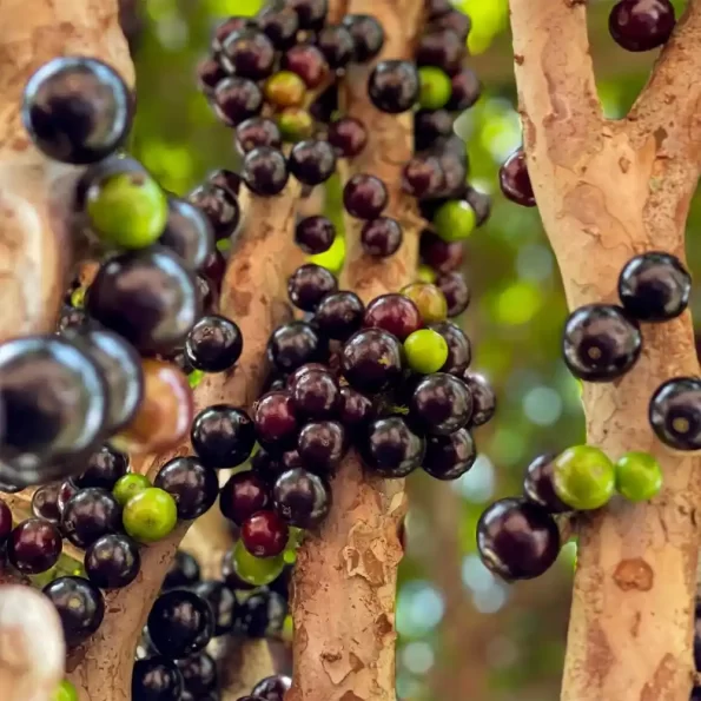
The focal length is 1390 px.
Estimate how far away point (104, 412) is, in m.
0.26
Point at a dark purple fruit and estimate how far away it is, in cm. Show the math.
Pixel: (517, 539)
Edge pixels: (482, 515), (553, 562)
Size in pixels = sqrt((553 - 482)^2 + (562 - 515)^2) = 85 px
True size ≈ 2.5 cm
Depth = focal length * true size / size in pixels = 1390 * 2.5 / 85 = 40.9 cm
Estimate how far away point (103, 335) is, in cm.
27.3
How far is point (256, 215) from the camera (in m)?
0.52
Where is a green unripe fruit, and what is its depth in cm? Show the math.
Pixel: (127, 210)
Edge pixels: (86, 198), (165, 220)
Size in pixels = sqrt((165 - 86)^2 + (220 - 198)^2) = 82 px
True size ≈ 1.7 cm
Depth = focal length * true size / size in pixels = 1390 * 1.7 / 82 = 28.8 cm
